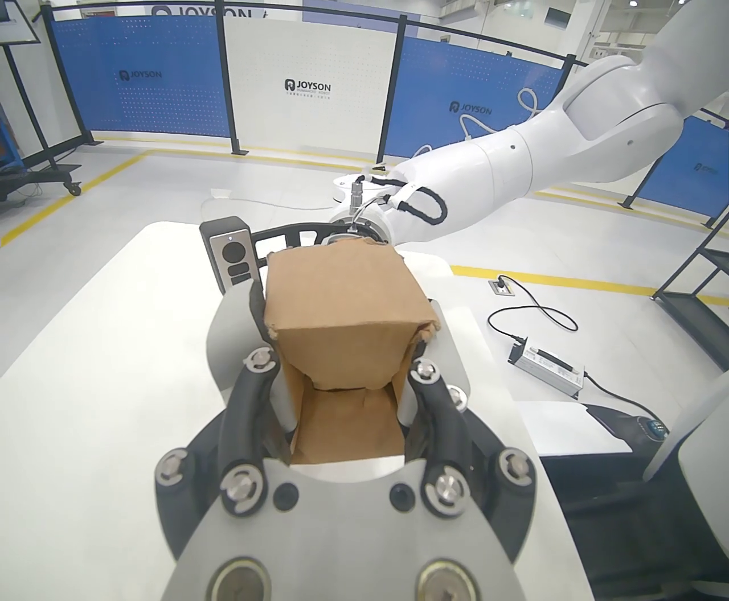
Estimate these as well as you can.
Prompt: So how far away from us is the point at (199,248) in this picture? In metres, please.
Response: About 0.471 m

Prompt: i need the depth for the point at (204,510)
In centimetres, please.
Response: About 6.0 cm

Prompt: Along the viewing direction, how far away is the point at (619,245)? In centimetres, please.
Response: About 212.2 cm

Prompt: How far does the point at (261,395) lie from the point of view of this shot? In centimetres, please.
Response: About 8.2 cm

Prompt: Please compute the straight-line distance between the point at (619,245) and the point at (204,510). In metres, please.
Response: About 3.130 m

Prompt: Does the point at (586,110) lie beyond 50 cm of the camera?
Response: No

